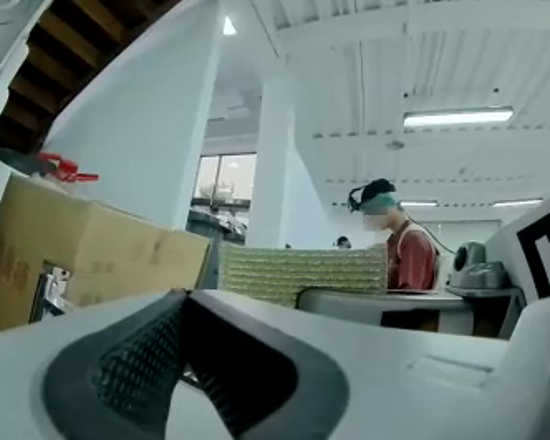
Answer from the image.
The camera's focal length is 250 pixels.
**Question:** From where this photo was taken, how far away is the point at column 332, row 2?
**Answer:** 58.9 inches

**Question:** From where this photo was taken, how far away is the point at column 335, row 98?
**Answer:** 103.2 inches

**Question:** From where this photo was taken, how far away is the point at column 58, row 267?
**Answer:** 12.1 inches

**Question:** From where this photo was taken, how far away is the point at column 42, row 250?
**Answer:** 15.3 inches

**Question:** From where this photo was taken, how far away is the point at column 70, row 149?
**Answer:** 53.5 inches

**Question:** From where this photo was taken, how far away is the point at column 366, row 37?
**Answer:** 63.9 inches

